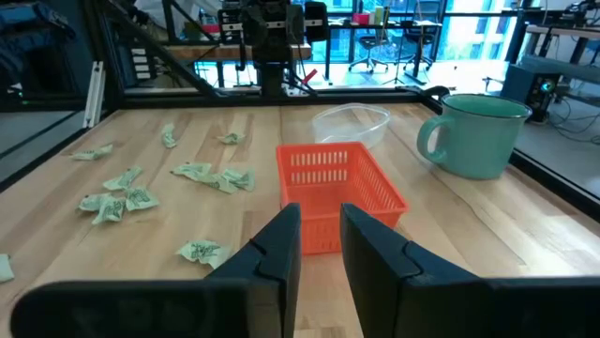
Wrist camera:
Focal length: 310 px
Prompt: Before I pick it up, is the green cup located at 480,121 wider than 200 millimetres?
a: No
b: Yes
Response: a

